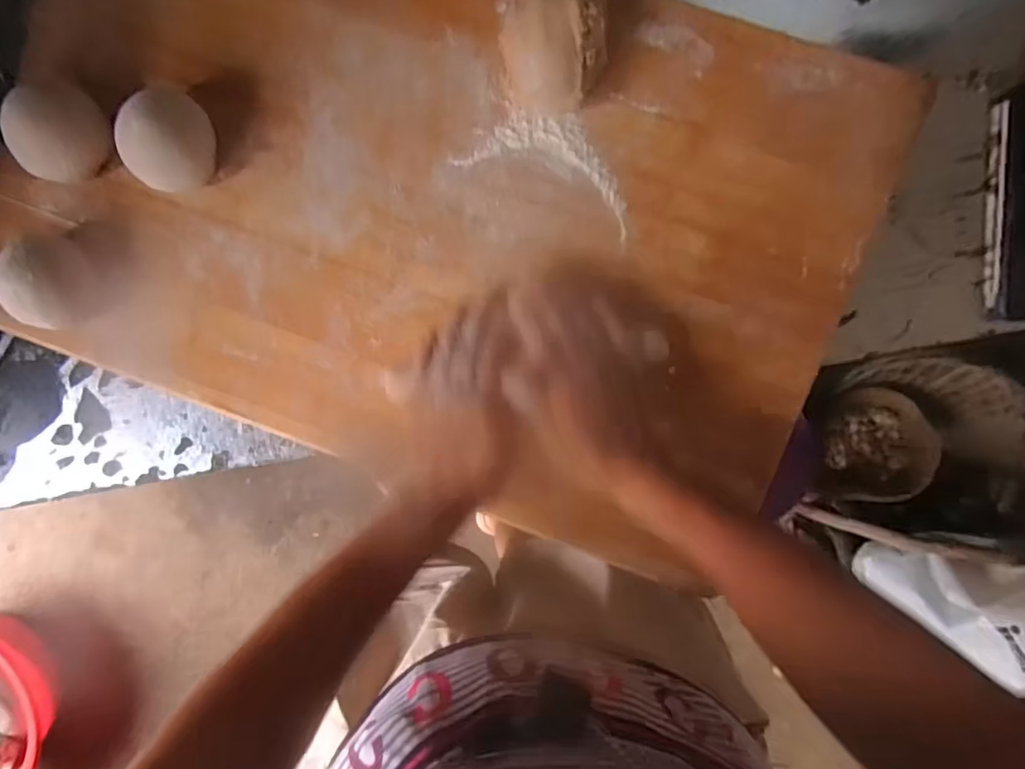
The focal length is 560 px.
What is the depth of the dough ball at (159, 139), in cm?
42.3
